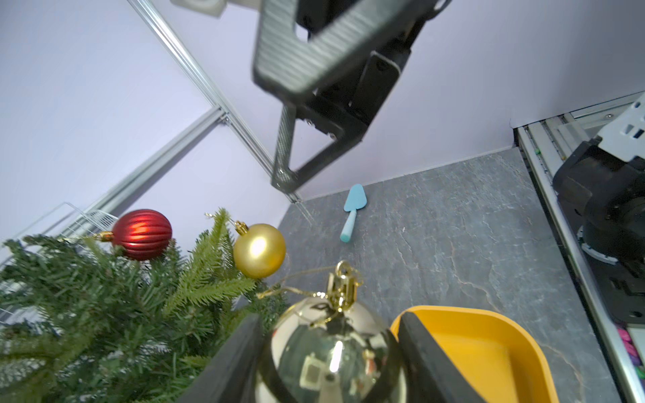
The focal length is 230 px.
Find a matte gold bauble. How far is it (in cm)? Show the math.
Location: (260, 247)
Endpoints: (233, 249), (285, 252)
Span in the image = sqrt((285 - 233)**2 + (252 - 249)**2) = 52 px
Real span ~ 5.7 cm
Depth = focal length * real span / span in the image = 230 * 5.7 / 52 = 25.2 cm
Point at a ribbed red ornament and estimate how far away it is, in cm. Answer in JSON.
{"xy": [142, 230], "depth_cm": 25.3}
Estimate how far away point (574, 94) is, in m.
0.465
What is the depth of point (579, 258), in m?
0.310
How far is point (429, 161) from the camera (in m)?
0.631
